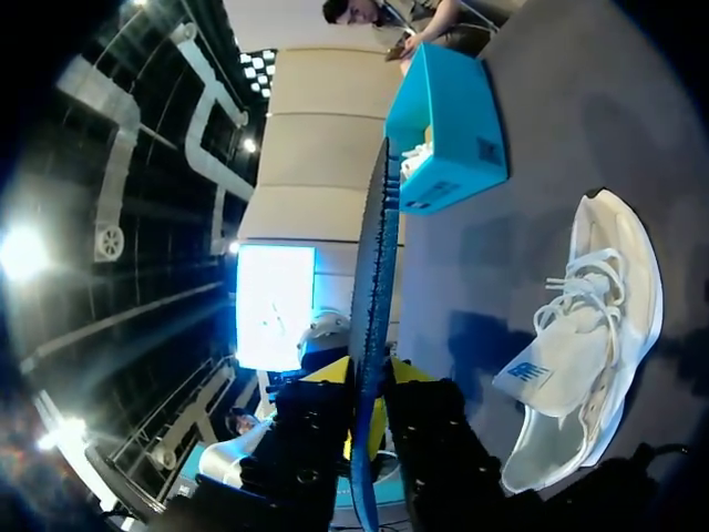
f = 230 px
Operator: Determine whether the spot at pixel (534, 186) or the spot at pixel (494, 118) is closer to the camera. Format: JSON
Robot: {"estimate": "spot at pixel (534, 186)"}
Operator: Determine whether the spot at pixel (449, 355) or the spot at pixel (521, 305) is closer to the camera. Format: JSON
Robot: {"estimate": "spot at pixel (521, 305)"}
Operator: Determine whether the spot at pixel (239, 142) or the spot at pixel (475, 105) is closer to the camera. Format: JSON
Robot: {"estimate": "spot at pixel (475, 105)"}
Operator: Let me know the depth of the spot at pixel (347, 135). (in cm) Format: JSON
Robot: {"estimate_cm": 207.3}
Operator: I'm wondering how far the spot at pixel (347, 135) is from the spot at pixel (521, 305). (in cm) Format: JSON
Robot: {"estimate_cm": 233.7}
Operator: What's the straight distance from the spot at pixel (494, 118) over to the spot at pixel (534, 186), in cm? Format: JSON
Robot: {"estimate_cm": 16.0}
